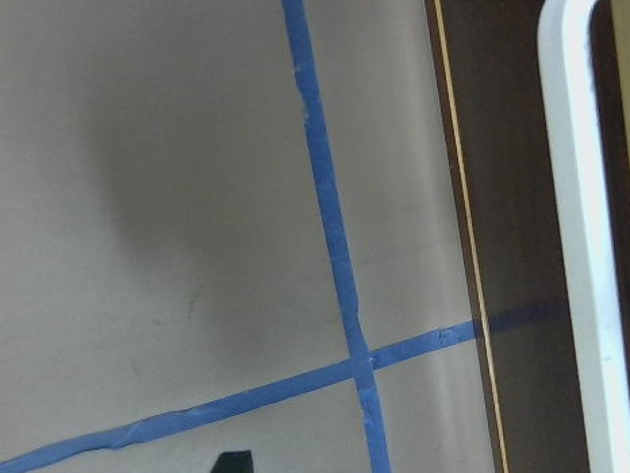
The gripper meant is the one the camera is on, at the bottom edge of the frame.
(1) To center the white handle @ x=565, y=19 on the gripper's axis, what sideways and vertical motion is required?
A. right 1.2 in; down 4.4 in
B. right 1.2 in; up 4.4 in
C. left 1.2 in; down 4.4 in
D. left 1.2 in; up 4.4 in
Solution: B. right 1.2 in; up 4.4 in
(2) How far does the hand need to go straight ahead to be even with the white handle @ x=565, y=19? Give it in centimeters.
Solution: 0.7 cm.
